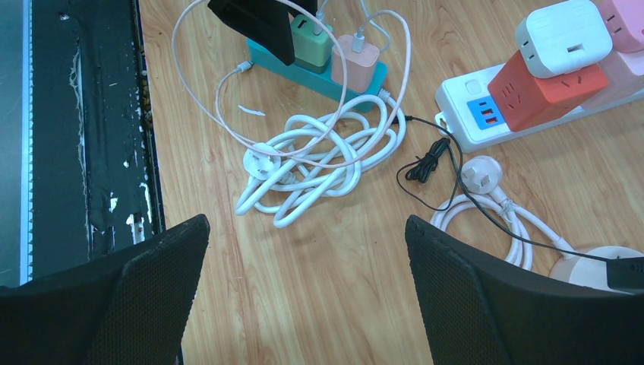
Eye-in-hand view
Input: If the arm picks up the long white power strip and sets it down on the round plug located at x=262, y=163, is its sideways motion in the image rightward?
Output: No.
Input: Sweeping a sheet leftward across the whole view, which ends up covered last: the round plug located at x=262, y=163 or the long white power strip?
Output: The round plug.
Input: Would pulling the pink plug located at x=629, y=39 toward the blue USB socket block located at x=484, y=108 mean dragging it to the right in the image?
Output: No.
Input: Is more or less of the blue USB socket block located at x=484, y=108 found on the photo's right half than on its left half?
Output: More.
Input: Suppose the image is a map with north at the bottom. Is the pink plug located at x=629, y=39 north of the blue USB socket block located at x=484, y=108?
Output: No.
